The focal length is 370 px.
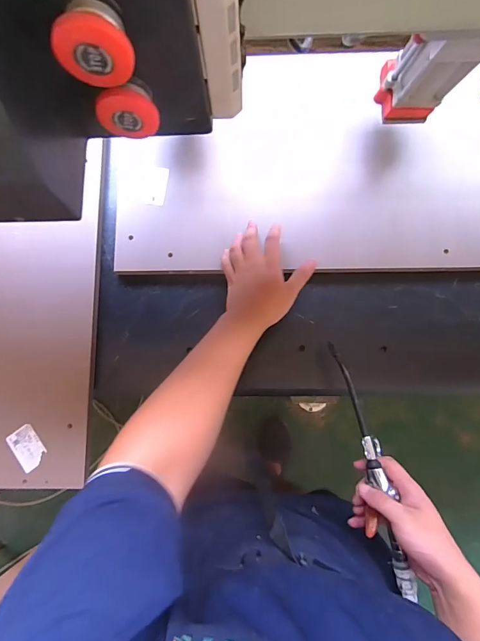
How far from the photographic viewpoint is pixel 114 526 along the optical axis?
26.4cm

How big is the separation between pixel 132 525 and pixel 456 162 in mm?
642

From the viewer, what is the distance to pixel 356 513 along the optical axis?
0.46 metres

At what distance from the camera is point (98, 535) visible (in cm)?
25.6

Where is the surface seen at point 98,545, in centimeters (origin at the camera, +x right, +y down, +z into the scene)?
(-9.9, 15.7, 25.1)

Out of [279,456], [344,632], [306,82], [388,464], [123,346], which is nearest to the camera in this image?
[344,632]

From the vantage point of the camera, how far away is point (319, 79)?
24.46 inches

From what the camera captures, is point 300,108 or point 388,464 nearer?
point 388,464

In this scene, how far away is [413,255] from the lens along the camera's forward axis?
1.817 feet

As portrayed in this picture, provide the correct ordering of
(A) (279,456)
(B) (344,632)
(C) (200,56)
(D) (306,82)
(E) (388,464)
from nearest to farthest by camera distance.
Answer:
(C) (200,56) → (B) (344,632) → (E) (388,464) → (D) (306,82) → (A) (279,456)

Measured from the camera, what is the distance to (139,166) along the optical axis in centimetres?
60.4

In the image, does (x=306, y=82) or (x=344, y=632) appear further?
(x=306, y=82)

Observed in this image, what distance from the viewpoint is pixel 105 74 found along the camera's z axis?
0.693ft

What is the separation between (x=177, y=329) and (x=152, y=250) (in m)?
0.13

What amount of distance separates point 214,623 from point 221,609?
2.5cm

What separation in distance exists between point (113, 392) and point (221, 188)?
35.7cm

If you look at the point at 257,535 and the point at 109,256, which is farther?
the point at 109,256

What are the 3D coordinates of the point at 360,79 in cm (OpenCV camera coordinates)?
(19.1, -38.1, 60.1)

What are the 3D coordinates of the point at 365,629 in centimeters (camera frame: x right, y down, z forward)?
(9.7, 23.8, 27.0)

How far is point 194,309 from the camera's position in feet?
1.89

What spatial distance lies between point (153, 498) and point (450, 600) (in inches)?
12.93

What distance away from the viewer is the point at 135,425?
13.51 inches

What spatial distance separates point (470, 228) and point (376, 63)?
295 mm
